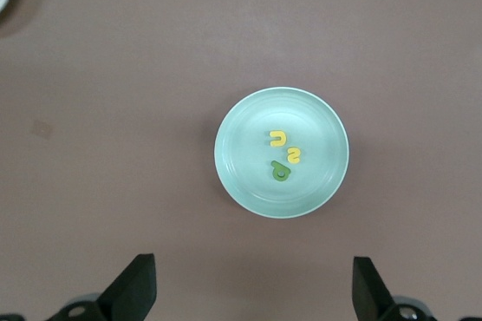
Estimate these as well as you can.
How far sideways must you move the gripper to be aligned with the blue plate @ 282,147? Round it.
right: 2 centimeters
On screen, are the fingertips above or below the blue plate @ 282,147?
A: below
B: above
A
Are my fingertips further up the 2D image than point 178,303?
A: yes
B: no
A
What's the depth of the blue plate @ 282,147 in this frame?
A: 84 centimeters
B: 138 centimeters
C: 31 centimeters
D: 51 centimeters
D
